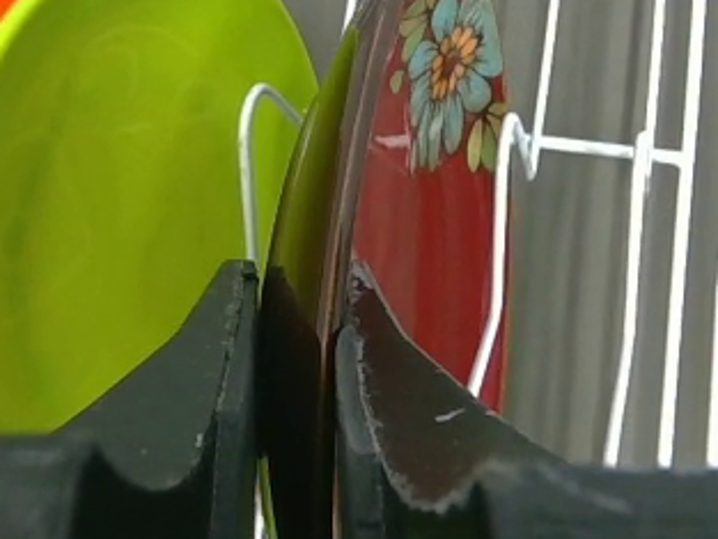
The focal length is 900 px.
<question>The spot at pixel <207, 358> and the lime green plate at <108, 168>: how much farther off is the second one?</question>
<answer>9 centimetres.</answer>
<question>Any red flowery plate in view?</question>
<answer>Yes.</answer>
<question>Tell me how far into the scene the spot at pixel <345, 223> sits, measured from the camera.</question>
<answer>12 centimetres.</answer>
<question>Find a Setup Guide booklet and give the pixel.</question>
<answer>Not in view.</answer>
